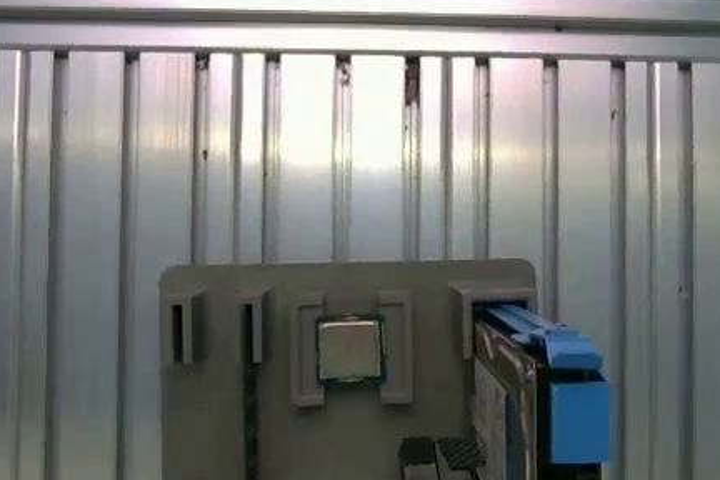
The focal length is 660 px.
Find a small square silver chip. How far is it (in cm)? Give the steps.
Pixel: (349, 342)
Opposite edges: (349, 317), (349, 380)
Size in the image = 380 - 317 = 63 px
Physical size ~ 3.4 cm
Depth = focal length * physical size / size in the image = 660 * 3.4 / 63 = 35.6 cm
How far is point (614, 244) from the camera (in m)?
0.384
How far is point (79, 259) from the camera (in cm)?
36.9
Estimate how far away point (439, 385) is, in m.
0.363
